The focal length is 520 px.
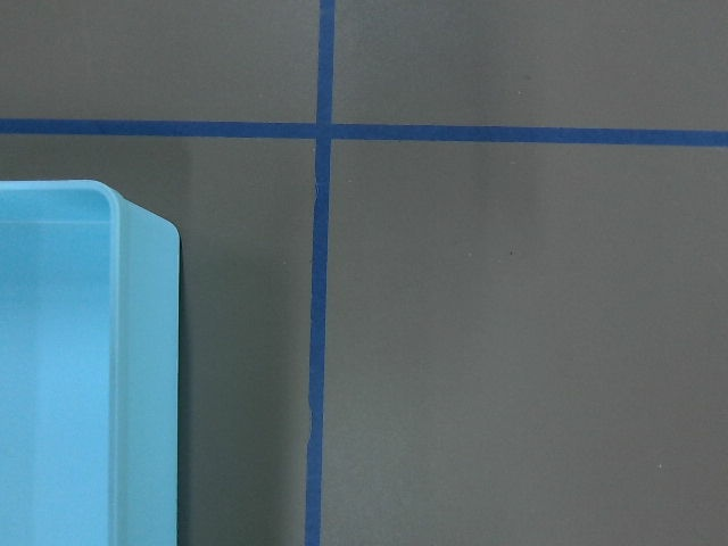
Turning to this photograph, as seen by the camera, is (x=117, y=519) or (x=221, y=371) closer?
(x=117, y=519)

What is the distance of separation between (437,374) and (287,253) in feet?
0.434

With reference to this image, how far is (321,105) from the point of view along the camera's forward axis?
0.360 m

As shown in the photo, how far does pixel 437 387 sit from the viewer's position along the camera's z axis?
14.14 inches

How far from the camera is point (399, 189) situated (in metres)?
0.359

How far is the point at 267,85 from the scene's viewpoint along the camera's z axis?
360mm

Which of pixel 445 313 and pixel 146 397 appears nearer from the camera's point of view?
pixel 146 397

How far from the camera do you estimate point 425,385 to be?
359 millimetres

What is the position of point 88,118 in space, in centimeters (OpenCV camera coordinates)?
(-19.0, -10.5, 36.1)

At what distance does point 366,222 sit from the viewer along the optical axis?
35.9cm

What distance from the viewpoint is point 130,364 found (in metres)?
0.269

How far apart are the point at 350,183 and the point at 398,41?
0.338ft

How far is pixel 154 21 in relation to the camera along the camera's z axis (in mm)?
360

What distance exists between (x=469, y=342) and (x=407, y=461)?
9.1 cm

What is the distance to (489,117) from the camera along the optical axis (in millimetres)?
359

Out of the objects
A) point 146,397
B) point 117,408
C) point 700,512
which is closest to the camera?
point 117,408

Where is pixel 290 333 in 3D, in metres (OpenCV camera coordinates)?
(-0.050, 0.043, 0.360)

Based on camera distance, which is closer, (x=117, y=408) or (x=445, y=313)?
(x=117, y=408)

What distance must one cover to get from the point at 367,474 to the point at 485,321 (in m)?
0.132

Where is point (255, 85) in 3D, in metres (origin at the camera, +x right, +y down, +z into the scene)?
(-0.075, -0.127, 0.360)

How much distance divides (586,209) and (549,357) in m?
0.104

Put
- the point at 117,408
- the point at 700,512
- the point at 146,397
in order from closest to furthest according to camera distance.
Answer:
1. the point at 117,408
2. the point at 146,397
3. the point at 700,512

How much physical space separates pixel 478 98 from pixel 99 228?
0.894ft
